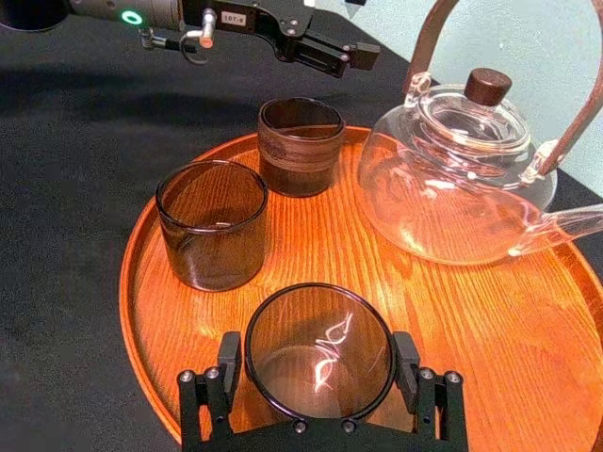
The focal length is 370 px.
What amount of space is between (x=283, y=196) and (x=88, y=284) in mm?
161

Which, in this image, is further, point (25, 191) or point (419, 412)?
point (25, 191)

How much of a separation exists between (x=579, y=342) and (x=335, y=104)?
346 mm

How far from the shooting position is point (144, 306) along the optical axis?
0.229 meters

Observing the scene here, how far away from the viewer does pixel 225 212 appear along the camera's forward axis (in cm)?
27.7

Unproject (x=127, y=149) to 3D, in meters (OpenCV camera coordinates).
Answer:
(-0.166, -0.078, 0.349)

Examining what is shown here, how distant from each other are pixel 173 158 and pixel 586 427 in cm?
35.8

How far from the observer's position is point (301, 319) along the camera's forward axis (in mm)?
193

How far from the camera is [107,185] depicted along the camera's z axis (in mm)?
311

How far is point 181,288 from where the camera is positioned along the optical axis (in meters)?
0.242

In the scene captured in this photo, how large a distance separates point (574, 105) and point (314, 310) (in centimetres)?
38.1

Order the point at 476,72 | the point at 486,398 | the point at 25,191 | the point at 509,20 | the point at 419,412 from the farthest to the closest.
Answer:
the point at 509,20
the point at 25,191
the point at 476,72
the point at 486,398
the point at 419,412

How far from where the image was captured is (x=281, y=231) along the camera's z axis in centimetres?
28.9

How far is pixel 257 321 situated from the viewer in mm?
176

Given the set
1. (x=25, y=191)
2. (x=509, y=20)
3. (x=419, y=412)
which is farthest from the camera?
(x=509, y=20)

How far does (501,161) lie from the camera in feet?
0.774

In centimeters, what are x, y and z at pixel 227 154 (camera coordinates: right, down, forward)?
(-7.1, -7.2, 34.6)

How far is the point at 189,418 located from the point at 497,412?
0.168m

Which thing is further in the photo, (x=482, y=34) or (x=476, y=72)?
(x=482, y=34)

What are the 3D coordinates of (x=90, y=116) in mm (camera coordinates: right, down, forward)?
(-222, -121, 385)

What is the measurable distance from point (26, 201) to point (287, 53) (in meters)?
0.235

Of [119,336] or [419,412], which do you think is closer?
[419,412]

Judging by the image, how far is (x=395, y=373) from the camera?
16.3cm
